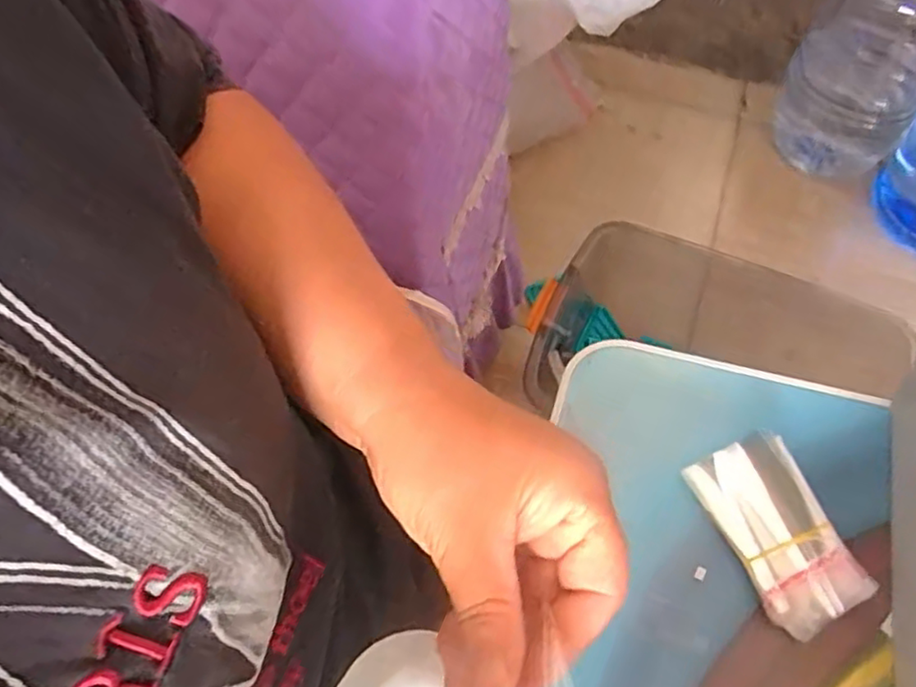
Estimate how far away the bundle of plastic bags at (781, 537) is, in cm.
39.1
